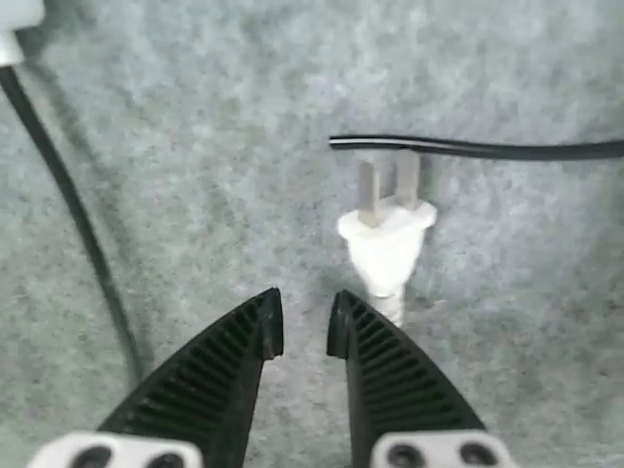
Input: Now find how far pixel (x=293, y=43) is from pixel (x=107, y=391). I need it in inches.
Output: Roughly 6 in
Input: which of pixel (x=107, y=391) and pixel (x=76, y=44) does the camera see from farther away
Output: Pixel (x=107, y=391)
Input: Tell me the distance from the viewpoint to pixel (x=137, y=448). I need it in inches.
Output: Roughly 3 in
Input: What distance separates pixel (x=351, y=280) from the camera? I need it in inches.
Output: Roughly 5 in
